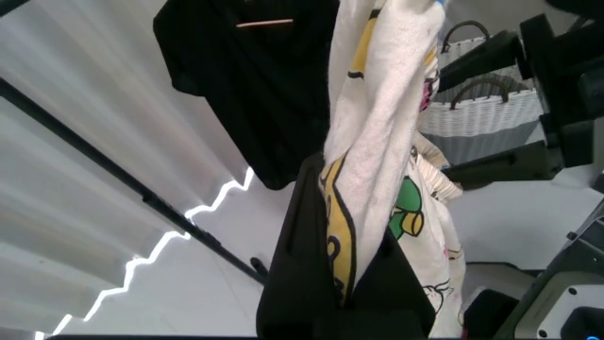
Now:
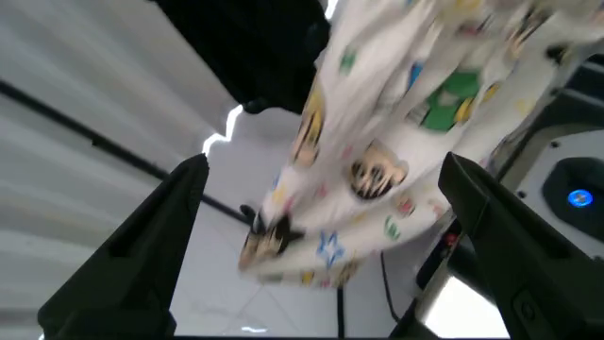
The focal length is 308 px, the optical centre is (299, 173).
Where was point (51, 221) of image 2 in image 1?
[64, 246]
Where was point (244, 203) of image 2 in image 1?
[255, 256]
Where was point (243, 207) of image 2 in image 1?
[253, 260]
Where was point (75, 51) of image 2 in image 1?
[127, 96]
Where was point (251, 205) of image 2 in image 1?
[260, 258]
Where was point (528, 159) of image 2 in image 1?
[548, 299]
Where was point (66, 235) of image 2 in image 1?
[74, 261]
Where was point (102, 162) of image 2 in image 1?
[125, 196]
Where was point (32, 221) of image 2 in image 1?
[47, 244]
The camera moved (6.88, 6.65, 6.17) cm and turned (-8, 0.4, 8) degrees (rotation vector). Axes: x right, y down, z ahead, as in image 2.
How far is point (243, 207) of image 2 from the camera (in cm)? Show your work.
Same point in image 1: (253, 260)
Lens distortion: small
Without the rotation = (253, 260) rotated by (8, -0.4, -8) degrees = (261, 221)
Shift in x = 261 - 243 = 18 px
Pixels from centre = 261 - 299 = -38 px
Depth = (focal length * move right - pixels from centre * move ahead) / shift = (308 * 6.88 - (-38) * 6.17) / 18 = (2119.04 - (-234.46)) / 18 = 2353.5 / 18 = 130.8 cm
